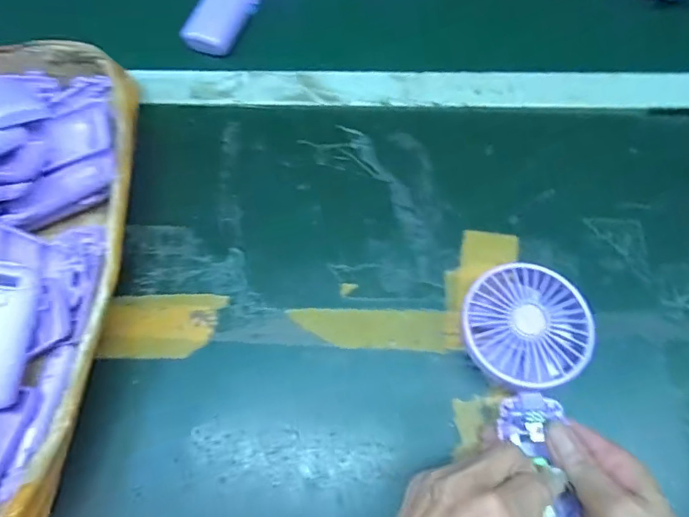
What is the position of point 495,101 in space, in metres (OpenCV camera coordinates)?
(0.143, -0.148, 0.454)

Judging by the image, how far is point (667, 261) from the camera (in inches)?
15.12

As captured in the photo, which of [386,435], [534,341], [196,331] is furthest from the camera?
[196,331]

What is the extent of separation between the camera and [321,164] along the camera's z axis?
17.67 inches

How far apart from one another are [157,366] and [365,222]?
19.4 cm

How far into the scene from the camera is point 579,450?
301 millimetres

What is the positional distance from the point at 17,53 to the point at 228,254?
26.8 centimetres

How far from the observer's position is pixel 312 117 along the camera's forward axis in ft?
1.531

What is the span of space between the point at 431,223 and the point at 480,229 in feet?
0.134

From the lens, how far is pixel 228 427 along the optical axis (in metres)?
0.376

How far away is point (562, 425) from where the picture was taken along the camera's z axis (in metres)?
0.317

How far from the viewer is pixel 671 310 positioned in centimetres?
36.7

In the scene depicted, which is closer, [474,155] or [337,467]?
[337,467]

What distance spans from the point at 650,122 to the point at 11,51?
1.921 ft

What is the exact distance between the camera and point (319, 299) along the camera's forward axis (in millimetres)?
402

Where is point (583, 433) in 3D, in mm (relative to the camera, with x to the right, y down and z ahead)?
(152, 110, 313)

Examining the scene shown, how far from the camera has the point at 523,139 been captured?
43.5cm

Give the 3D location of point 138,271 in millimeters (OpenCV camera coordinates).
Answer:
(-167, 9, 427)

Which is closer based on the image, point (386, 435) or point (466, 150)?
point (386, 435)

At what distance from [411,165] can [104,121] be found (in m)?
0.261

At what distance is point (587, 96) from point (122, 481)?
48.6 cm

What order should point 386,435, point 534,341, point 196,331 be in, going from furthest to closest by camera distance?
point 196,331
point 386,435
point 534,341

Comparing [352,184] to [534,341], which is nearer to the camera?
[534,341]
